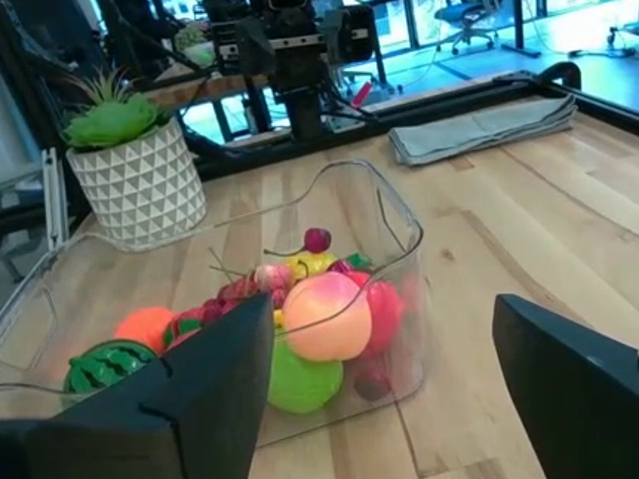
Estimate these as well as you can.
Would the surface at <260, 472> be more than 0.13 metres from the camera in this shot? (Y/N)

Y

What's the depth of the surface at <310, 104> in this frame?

0.724 metres

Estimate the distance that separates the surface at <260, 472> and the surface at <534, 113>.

0.564 metres

